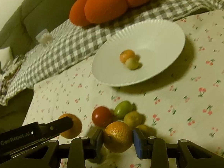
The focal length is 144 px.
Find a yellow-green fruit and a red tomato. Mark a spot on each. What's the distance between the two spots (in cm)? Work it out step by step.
Yellow-green fruit: at (133, 117), depth: about 21.3 cm
Red tomato: at (101, 115), depth: about 23.7 cm
Offset across the image: about 5.0 cm
Depth offset = 23.7 - 21.3 = 2.4 cm
Total distance = sqrt(offset across the image^2 + depth offset^2) = sqrt(5.0^2 + 2.4^2) = 5.5 cm
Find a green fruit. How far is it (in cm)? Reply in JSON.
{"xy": [123, 108], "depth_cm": 23.3}
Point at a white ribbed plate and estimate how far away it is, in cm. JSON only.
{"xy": [156, 39], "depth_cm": 30.4}
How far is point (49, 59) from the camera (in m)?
0.480
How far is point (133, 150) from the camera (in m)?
0.201
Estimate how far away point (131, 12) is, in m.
0.378
